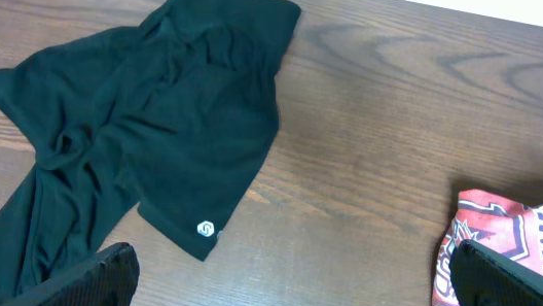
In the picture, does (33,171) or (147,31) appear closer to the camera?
(33,171)

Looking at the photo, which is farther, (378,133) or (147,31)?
(147,31)

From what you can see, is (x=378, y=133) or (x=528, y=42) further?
(x=528, y=42)

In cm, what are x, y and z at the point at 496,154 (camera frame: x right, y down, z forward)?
(29.8, 0.2, 42.0)

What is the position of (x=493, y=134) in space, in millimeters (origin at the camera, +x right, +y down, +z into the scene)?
(299, -25, 427)

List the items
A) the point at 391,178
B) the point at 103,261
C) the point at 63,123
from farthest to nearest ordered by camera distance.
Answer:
the point at 63,123 > the point at 391,178 > the point at 103,261

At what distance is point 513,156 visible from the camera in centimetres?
41.8

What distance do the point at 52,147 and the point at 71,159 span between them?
0.107 feet

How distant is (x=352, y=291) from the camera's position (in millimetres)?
379

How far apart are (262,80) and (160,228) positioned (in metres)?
0.223

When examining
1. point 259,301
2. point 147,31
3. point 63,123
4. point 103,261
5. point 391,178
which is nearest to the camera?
point 103,261

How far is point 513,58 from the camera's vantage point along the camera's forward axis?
1.515 ft

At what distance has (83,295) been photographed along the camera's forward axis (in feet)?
0.250

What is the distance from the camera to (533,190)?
40.3cm

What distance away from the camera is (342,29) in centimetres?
48.4

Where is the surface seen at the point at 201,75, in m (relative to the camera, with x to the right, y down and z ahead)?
(-0.093, -0.102, 0.447)

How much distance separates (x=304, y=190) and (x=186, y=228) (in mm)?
146

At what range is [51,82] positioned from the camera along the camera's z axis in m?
0.462

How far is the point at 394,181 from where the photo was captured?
0.414 meters

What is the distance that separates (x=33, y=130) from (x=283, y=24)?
355 millimetres

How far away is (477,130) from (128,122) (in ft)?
1.500

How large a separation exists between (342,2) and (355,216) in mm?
323

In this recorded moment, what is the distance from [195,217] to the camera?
0.399m
